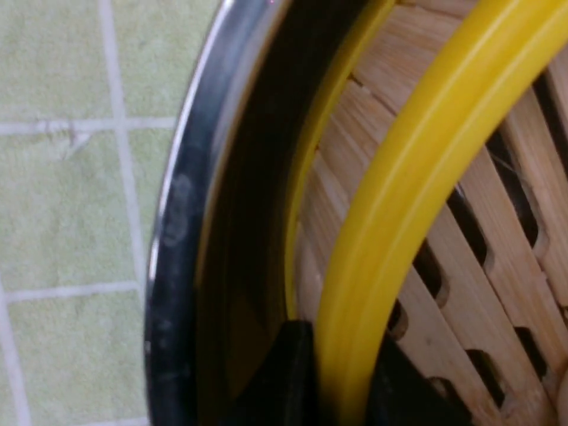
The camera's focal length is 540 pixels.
In this picture, how far from the camera is the surface at (187,154)?
(1) 24.6 cm
(2) 9.6 cm
(3) 15.4 cm
(4) 39.3 cm
2
Please compare the surface at (56,85) and the surface at (419,398) and say which is nearer to the camera.
(1) the surface at (419,398)
(2) the surface at (56,85)
1
What depth does the camera see the surface at (490,341) at?
(1) 36.7 cm
(2) 22.4 cm
(3) 60.1 cm
(4) 13.7 cm
4
Could you check if the surface at (452,154) is closer to the camera than 20 cm?
(1) Yes
(2) No
1
How far is the surface at (191,119) from me, looking through this camera?
(1) 4.7 cm
(2) 9.5 cm
2
Not the pixel distance, the real one: how far is the surface at (56,85) from the surface at (419,398)?
(1) 28.1 cm
(2) 13.1 cm
2
For this image, determine the depth of the surface at (447,152).
(1) 4.4 cm
(2) 13.9 cm
(3) 7.8 cm
(4) 2.4 cm
3
What's the distance between the surface at (447,152) and the surface at (452,154)?
0.1 cm.
